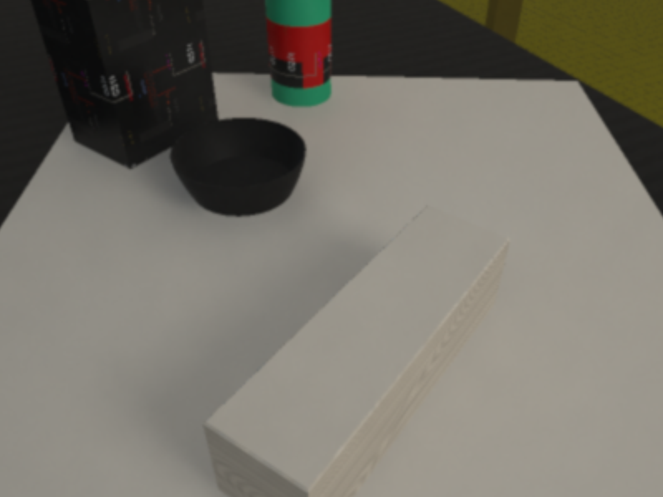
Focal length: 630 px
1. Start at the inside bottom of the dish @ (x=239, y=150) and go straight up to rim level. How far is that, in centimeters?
2.3 cm
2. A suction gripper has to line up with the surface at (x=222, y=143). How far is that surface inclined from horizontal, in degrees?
70°
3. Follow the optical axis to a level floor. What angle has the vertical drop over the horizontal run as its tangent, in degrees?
40°
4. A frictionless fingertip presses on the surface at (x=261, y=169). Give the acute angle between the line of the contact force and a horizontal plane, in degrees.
90°
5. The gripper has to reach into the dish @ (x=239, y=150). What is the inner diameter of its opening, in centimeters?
7.7 cm
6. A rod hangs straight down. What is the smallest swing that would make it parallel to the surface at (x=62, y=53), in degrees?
0°
